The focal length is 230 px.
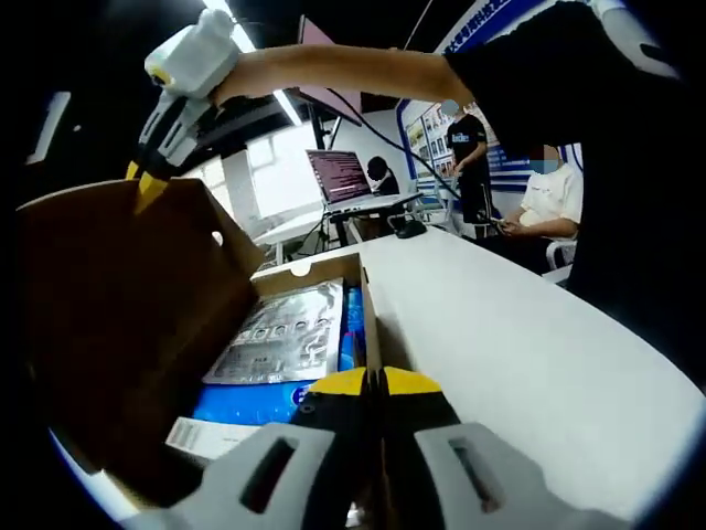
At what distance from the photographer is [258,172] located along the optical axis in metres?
3.823

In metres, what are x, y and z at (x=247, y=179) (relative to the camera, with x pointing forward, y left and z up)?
(3.822, 2.292, 1.714)

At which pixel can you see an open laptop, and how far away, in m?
(349, 177), 0.933 m

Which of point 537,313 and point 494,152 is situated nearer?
point 537,313

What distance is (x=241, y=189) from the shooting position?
385.1 cm

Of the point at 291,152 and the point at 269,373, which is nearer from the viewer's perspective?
the point at 269,373

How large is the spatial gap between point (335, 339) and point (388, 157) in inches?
171.82

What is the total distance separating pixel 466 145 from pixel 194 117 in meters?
1.982

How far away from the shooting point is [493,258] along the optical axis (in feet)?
1.259

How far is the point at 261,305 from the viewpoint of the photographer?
0.273 m

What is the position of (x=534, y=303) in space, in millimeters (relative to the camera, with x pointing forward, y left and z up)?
(234, -211, -43)

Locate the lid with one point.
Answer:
(110, 320)

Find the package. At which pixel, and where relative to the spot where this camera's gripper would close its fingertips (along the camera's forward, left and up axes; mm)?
(282, 348), offset (59, 70, -18)

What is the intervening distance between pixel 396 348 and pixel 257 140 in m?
4.724

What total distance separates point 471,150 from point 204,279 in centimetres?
198.0

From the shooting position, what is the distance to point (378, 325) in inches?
11.54

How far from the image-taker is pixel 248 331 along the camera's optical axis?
8.63 inches

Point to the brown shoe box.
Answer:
(320, 268)

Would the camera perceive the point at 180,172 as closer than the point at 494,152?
No

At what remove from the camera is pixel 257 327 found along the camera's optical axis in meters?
0.224

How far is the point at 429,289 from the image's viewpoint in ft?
1.134

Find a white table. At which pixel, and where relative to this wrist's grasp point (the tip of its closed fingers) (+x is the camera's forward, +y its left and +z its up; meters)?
[530, 353], offset (0.045, -0.158, -0.030)
